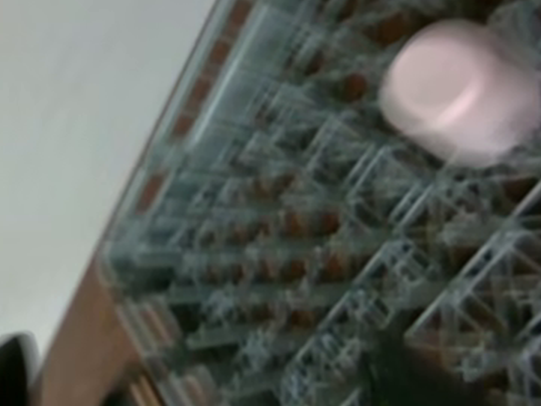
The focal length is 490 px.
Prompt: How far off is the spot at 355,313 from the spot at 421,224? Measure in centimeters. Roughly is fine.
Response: approximately 9 cm

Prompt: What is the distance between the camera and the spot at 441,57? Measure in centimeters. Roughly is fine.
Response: approximately 29 cm

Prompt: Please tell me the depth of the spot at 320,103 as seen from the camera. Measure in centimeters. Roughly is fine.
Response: approximately 45 cm

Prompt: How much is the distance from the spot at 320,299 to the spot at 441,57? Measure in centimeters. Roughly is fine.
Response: approximately 24 cm

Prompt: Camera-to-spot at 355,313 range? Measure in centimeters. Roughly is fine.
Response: approximately 42 cm

